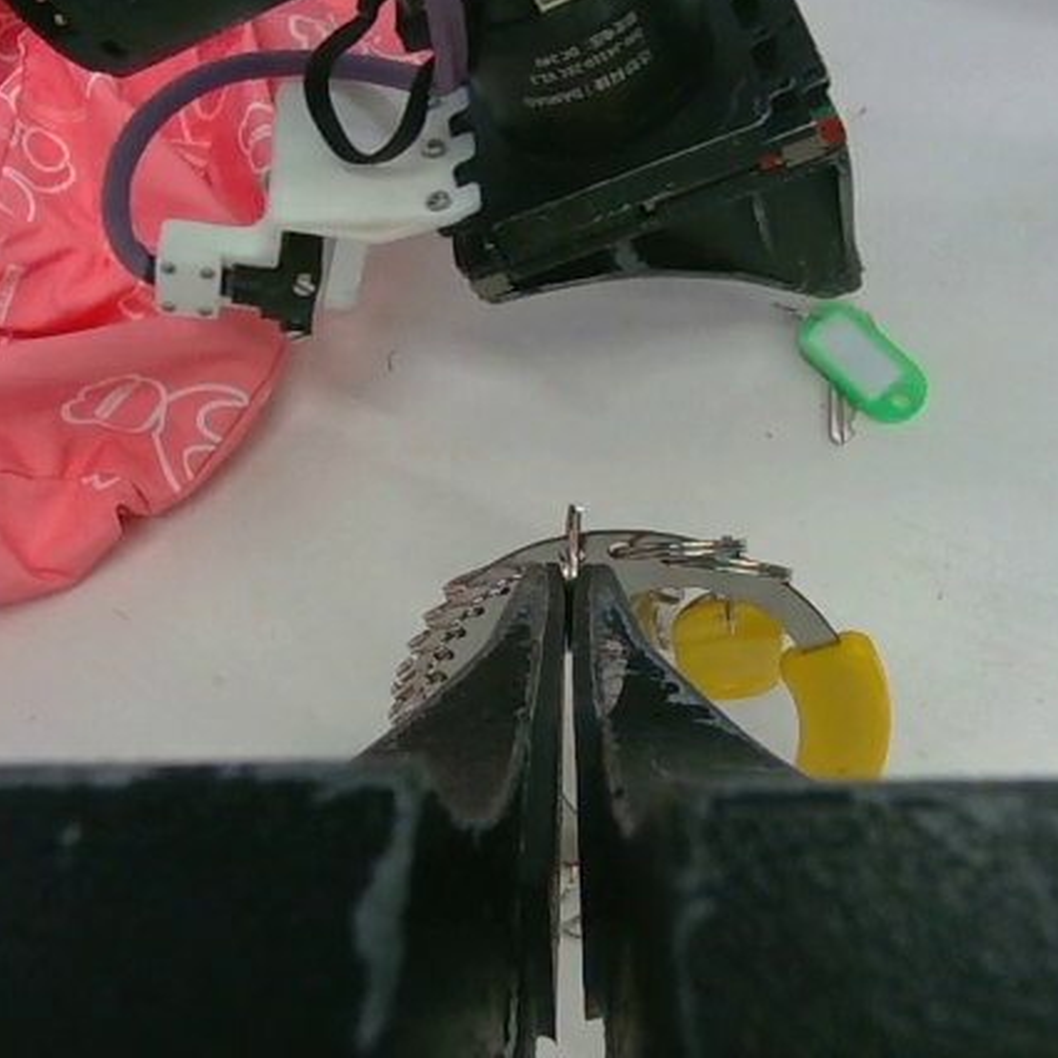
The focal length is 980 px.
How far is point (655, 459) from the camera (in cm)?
31.0
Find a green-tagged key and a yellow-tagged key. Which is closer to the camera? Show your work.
Green-tagged key: pixel (850, 349), depth ≈ 31.6 cm
Yellow-tagged key: pixel (837, 678), depth ≈ 16.8 cm
Depths: 16.8 < 31.6
Closer: yellow-tagged key
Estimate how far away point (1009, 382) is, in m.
0.307
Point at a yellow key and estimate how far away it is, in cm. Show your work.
Position in the image: (728, 646)
Edges: (675, 650), (780, 650)
Size in the image = 780 - 675 = 105 px
Physical size ≈ 1.9 cm
Distance from the camera = focal length · physical size / size in the image = 980 · 1.9 / 105 = 17.7 cm
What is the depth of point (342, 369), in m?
0.349
